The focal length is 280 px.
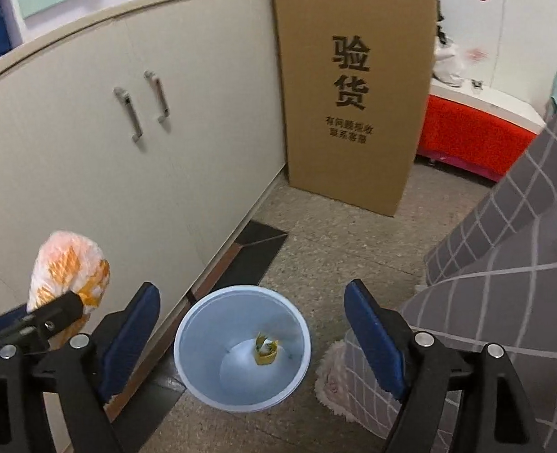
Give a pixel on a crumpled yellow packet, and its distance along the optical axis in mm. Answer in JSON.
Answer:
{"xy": [267, 345], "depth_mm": 640}

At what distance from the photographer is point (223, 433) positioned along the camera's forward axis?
537mm

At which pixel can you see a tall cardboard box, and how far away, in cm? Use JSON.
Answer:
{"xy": [354, 82], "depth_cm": 68.2}

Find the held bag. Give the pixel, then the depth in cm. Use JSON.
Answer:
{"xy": [67, 262], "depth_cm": 13.1}

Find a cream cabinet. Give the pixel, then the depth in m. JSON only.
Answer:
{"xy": [71, 167], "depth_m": 0.323}

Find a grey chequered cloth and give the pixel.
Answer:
[520,257]

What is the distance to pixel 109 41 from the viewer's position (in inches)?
11.48

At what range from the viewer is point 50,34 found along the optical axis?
20.1 cm

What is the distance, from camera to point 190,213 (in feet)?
2.087

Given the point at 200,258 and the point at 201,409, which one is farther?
the point at 200,258

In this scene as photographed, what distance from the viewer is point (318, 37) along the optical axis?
622 mm

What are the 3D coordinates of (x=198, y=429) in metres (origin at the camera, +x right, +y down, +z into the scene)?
(-0.185, 0.520, 0.543)

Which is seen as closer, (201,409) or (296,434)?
(296,434)

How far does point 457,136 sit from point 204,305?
1.130 meters

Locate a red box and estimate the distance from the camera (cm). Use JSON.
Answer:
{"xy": [471, 136], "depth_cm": 90.5}

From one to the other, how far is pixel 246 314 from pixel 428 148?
3.324ft

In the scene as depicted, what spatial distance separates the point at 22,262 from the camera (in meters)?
0.276

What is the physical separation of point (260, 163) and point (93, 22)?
0.670 meters

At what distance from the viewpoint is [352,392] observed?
294 millimetres

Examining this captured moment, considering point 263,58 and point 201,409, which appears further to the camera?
point 263,58

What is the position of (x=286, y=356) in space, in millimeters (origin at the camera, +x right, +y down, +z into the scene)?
(25, 320, 633)

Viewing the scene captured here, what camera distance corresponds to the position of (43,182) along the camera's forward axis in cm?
28.4

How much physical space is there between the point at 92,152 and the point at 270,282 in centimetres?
61.7
